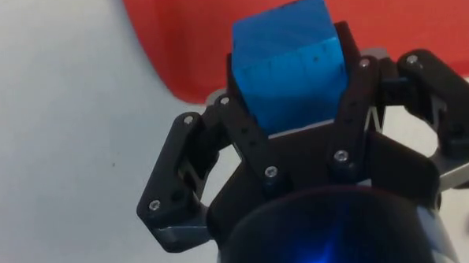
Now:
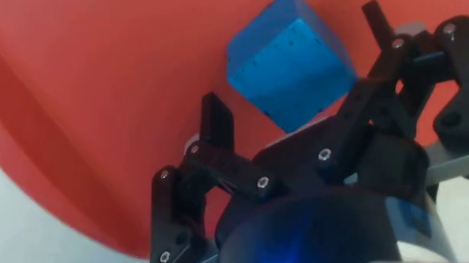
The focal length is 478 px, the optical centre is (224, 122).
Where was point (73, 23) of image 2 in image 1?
out of view
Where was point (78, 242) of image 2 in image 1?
[120, 71]
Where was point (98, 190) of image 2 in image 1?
[175, 13]
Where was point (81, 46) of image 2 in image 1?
out of view
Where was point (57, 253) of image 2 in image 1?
[94, 77]
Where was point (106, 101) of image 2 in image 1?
out of view
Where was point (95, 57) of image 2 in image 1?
out of view
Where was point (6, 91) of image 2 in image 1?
out of view
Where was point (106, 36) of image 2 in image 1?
out of view
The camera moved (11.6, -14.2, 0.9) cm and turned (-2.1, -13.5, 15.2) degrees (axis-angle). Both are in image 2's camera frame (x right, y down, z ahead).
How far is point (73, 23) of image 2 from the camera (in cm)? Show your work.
Same point in image 1: out of view, so can't triangulate
Estimated depth ≈ 28.3 cm
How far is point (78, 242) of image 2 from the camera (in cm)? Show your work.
Same point in image 1: (120, 71)
Lens distortion: small
With the camera's turn undone = (120, 71) rotated by (2.1, 13.5, -15.2) degrees = (221, 69)
Shift in y = 69 - 242 = -173 px
Pixels from centre = 69 - 122 = -53 px
Depth = (focal length * move down - pixels from centre * move ahead) / shift = (478 * (-14.2) - (-53) * 0.9) / (-173) = (-6787.6 - (-47.7)) / (-173) = -6739.9 / (-173) = 39.0 cm
